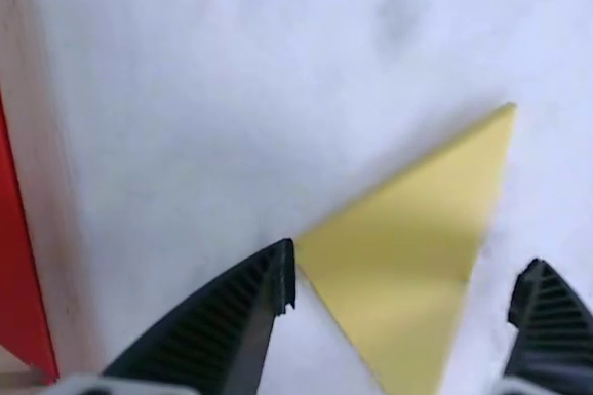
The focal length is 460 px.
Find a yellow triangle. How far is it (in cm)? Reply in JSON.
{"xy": [388, 263], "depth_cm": 12.5}
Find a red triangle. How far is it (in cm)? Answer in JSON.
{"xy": [14, 320], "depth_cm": 13.2}
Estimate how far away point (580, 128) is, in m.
0.12
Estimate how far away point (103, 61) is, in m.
0.12
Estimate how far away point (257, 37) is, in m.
0.12
